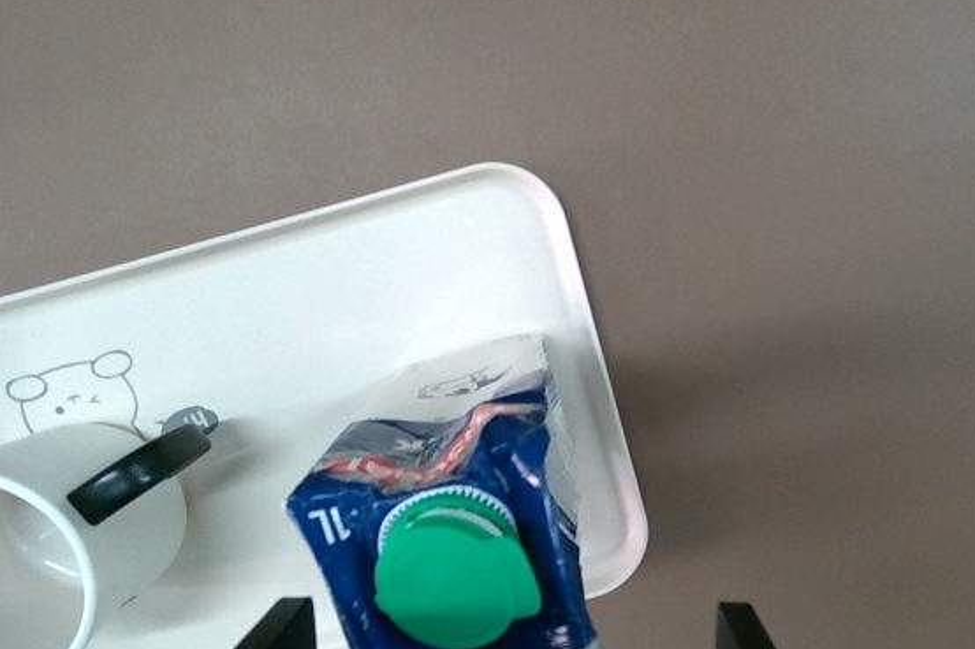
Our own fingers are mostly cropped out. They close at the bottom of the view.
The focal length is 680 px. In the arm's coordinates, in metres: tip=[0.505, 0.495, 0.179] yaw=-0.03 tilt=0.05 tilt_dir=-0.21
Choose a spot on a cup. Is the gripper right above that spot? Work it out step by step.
Cup: pixel (92, 496)
Going straight down, the gripper lands at: (522, 619)
Offset right in the image ≈ -0.164 m
Offset up in the image ≈ 0.002 m
Image right, in the arm's axes = (cos(yaw), sin(yaw)) = (cos(-0.03), sin(-0.03)) = (1.000, -0.030)
Image up, in the arm's axes = (-sin(yaw), cos(yaw)) = (0.030, 1.000)
Move = offset right × image right + offset up × image up = -0.164 × (1.000, -0.030) + 0.002 × (0.030, 1.000) = (-0.164, 0.007) m
New position = tip + move = (0.505, 0.495) + (-0.164, 0.007) = (0.341, 0.502) m
Distance to move = √((-0.164)² + 0.007²) = 0.164 m
Lined up (within 0.02 m)? 0.164 ≥ 0.02, so no
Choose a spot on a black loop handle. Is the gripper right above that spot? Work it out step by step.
Black loop handle: pixel (166, 456)
Going straight down, the gripper lands at: (522, 619)
Offset right in the image ≈ -0.146 m
Offset up in the image ≈ 0.013 m
Image right, in the arm's axes = (cos(yaw), sin(yaw)) = (cos(-0.03), sin(-0.03)) = (1.000, -0.030)
Image up, in the arm's axes = (-sin(yaw), cos(yaw)) = (0.030, 1.000)
Move = offset right × image right + offset up × image up = -0.146 × (1.000, -0.030) + 0.013 × (0.030, 1.000) = (-0.146, 0.017) m
New position = tip + move = (0.505, 0.495) + (-0.146, 0.017) = (0.359, 0.512) m
Distance to move = √((-0.146)² + 0.017²) = 0.147 m
Lined up (within 0.02 m)? 0.147 ≥ 0.02, so no
